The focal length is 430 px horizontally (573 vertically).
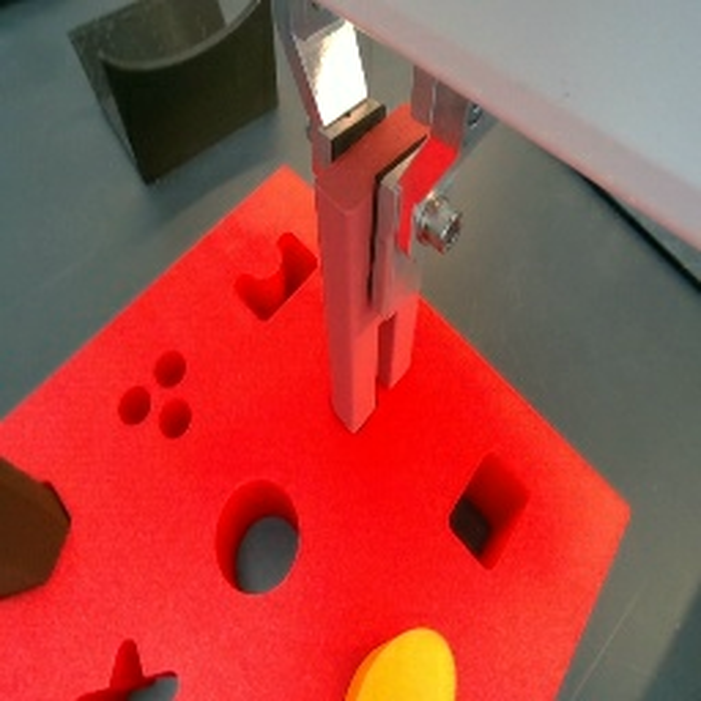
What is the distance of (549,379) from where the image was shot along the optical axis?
0.271m

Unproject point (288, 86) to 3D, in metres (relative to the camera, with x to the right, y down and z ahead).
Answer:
(-0.046, -0.172, 0.367)

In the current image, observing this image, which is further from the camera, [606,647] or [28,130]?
[28,130]

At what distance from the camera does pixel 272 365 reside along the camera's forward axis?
0.210 m

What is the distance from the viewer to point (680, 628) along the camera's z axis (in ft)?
0.723

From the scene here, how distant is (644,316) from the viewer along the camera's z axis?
0.293 metres

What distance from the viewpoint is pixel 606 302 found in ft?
0.971

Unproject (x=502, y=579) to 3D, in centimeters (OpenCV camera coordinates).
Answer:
(6.7, 7.1, 17.8)

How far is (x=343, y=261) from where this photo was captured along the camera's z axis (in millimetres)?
124

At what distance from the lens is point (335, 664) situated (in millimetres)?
164

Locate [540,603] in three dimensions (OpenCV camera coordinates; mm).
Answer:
(82, 77, 175)

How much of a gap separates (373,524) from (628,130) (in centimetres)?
14.9

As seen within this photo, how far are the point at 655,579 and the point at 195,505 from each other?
240mm

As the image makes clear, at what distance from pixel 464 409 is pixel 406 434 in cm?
3.0

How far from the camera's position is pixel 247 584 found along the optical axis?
21.6cm

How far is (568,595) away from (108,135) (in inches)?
14.94

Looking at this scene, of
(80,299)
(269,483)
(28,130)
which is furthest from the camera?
(28,130)

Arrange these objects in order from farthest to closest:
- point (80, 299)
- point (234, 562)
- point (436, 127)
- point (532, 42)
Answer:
point (80, 299), point (234, 562), point (436, 127), point (532, 42)

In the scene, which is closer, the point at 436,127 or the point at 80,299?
the point at 436,127

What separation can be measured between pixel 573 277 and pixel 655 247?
74mm

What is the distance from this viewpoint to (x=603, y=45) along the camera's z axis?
62 mm

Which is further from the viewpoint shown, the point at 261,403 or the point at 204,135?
the point at 204,135

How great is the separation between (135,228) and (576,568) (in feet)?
1.001
